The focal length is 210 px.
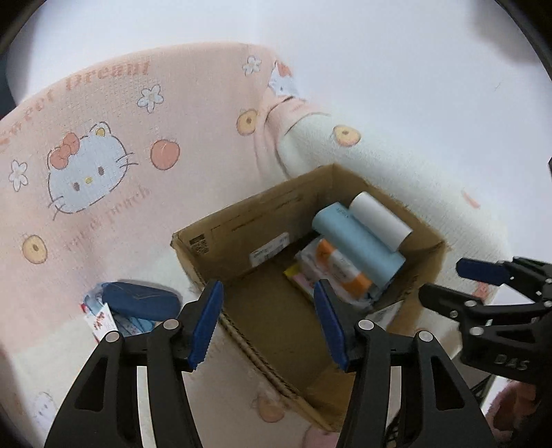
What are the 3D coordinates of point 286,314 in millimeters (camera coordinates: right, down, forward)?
(21, 142, 331)

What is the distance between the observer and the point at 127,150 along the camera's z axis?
317mm

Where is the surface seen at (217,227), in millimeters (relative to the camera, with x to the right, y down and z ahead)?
(-72, -1, 265)

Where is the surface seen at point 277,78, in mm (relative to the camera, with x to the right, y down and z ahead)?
(8, -386, 446)

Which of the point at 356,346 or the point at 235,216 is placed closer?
the point at 356,346

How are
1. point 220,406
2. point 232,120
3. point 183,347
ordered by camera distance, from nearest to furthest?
point 183,347 → point 220,406 → point 232,120

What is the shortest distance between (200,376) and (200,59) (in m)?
0.595

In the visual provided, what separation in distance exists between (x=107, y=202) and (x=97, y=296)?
195 mm

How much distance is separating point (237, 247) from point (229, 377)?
0.214 metres

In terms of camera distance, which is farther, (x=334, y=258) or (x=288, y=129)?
(x=288, y=129)

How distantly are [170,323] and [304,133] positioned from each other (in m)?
0.446

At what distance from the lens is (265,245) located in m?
0.345

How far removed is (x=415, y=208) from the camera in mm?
313

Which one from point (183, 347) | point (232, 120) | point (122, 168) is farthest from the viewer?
point (232, 120)

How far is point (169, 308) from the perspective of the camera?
0.326 meters

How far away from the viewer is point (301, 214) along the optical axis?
353 millimetres

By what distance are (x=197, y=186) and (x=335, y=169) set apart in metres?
0.292

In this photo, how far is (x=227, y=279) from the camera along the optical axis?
341mm

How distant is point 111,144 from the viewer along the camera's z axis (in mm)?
292

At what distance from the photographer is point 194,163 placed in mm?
419

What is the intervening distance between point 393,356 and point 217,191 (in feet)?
1.548

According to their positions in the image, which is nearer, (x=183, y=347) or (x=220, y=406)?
(x=183, y=347)

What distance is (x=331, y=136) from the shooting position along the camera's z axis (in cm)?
40.2
